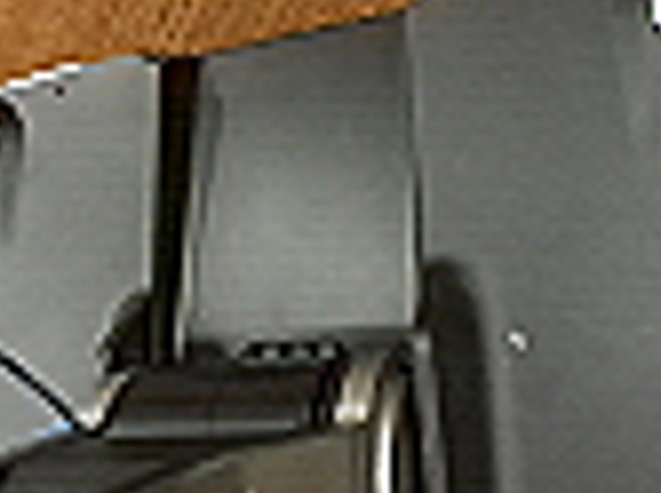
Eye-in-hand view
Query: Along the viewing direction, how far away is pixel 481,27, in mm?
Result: Estimated at 433 mm.
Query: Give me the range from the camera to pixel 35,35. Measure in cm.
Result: It's roughly 90.2 cm from the lens.
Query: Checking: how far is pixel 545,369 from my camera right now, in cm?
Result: It's about 39.1 cm away.
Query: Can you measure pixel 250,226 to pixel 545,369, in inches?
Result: roughly 9.2 in
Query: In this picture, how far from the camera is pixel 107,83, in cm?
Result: It's about 55.5 cm away.
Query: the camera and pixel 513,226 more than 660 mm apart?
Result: No.
